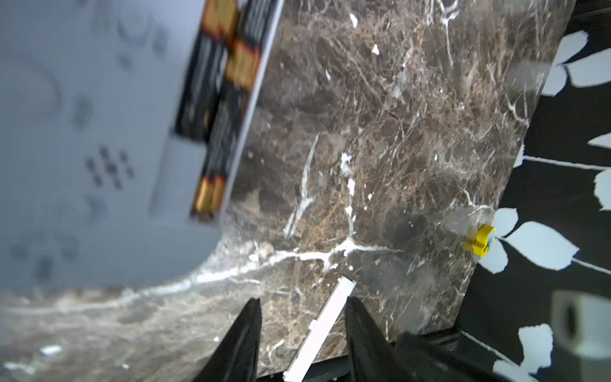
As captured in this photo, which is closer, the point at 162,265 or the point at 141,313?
the point at 162,265

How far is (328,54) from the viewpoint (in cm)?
14.1

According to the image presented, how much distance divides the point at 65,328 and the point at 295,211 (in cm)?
12.5

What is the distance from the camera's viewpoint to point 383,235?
8.81 inches

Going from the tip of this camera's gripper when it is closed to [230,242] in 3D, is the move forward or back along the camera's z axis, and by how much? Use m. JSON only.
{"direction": "forward", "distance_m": 0.036}

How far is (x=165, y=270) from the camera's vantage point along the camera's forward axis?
0.07 meters

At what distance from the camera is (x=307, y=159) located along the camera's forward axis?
5.89 inches

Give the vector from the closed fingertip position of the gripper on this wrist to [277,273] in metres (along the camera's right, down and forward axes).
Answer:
(-0.017, 0.010, 0.061)

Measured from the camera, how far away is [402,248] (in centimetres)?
25.4

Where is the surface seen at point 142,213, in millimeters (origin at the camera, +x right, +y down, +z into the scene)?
(-47, 8, 64)

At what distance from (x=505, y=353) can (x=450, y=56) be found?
1.807 feet

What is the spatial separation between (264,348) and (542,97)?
28.61 inches

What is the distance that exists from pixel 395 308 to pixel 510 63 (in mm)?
369

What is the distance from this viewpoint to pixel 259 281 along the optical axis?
5.87 inches

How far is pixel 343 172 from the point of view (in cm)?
17.2

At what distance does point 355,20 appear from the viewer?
5.77 inches

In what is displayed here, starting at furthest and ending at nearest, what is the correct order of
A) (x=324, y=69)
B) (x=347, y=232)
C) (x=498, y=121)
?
(x=498, y=121) → (x=347, y=232) → (x=324, y=69)

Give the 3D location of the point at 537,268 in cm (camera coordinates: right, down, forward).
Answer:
(47.5, 15.5, 42.7)

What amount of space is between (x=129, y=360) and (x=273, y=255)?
0.09 m

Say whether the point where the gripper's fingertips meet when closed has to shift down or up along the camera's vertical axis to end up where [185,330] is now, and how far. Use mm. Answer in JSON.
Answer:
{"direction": "down", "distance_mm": 30}

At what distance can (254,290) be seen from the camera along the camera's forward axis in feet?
0.49

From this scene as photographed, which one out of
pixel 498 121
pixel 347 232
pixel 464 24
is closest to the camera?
pixel 347 232

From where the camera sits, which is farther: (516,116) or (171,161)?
(516,116)

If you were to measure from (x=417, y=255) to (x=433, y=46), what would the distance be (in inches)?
8.80

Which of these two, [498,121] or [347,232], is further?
[498,121]

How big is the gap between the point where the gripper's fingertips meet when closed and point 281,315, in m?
0.09

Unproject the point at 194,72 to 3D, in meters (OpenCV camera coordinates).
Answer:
(-0.032, -0.033, 0.066)
